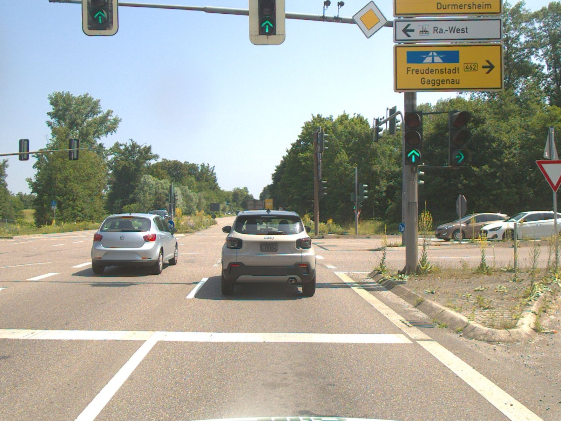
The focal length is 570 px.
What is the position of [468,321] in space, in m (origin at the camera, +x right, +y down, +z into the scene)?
(2.50, 1.41, 7.58)

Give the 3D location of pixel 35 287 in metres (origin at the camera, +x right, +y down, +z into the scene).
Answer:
(-4.88, 1.46, 11.20)

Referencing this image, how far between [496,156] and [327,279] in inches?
1614

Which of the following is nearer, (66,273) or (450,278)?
(450,278)

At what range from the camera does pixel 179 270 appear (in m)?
15.0

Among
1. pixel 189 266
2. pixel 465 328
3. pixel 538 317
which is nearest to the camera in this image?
pixel 465 328

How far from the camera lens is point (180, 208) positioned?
1695 inches

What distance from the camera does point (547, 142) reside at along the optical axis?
47.9 metres

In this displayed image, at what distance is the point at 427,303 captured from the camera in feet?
30.3

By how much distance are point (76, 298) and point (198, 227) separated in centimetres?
3677

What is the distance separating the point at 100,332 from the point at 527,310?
5.95 m

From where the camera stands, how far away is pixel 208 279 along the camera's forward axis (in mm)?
12908

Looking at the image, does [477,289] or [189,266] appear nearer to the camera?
[477,289]

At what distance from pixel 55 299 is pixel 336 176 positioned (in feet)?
185

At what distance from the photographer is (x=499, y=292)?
9721mm

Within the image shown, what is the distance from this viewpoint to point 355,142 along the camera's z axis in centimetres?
6094

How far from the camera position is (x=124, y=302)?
31.3 ft

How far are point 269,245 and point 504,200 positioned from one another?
42658 mm

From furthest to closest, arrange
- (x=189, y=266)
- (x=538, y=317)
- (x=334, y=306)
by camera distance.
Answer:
(x=189, y=266), (x=334, y=306), (x=538, y=317)

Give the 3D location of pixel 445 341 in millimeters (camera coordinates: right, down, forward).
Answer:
(1978, 1507, 6852)

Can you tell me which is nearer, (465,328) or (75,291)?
(465,328)

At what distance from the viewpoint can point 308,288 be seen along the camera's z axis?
10.3 metres

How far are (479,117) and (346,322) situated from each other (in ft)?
156
